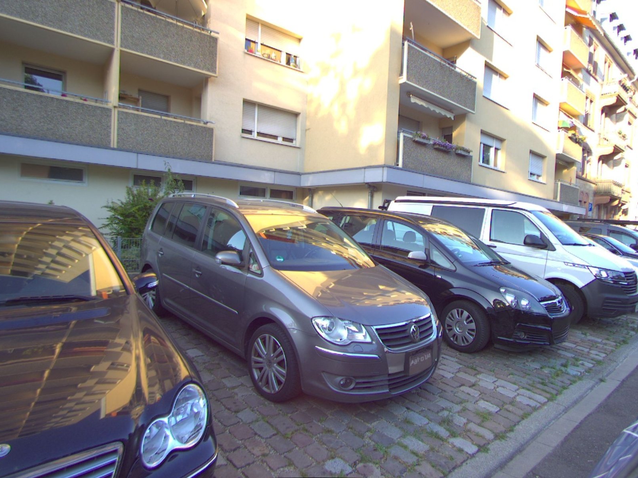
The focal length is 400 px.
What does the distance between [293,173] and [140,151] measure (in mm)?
5095

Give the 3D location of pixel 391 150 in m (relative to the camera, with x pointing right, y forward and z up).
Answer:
(2.27, 12.39, 2.67)

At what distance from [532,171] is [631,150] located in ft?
56.9

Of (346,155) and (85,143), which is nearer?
(85,143)

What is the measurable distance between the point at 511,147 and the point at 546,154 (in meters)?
4.93

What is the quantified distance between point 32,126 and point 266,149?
6.84 meters

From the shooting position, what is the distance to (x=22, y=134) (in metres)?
9.27

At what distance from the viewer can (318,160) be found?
14.6 m

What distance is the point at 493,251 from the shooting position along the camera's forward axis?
6042 mm

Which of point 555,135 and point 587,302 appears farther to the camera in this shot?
point 555,135

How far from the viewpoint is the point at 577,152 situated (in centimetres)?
2305

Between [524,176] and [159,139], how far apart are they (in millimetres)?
16501

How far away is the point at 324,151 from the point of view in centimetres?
1435

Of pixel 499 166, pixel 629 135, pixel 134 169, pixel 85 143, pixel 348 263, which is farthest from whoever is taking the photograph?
pixel 629 135

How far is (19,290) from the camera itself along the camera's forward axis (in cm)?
227

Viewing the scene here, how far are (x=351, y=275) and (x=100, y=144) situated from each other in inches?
382

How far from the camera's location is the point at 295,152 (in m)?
14.9

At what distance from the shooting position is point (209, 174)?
480 inches

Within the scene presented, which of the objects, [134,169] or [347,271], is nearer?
[347,271]

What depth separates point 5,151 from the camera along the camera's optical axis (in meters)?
9.15

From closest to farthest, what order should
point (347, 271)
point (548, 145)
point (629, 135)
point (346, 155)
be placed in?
point (347, 271) < point (346, 155) < point (548, 145) < point (629, 135)

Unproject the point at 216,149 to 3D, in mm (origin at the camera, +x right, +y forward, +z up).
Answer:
(-3365, 12965, 2844)

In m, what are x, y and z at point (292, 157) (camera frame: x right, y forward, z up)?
(-0.99, 14.80, 2.93)
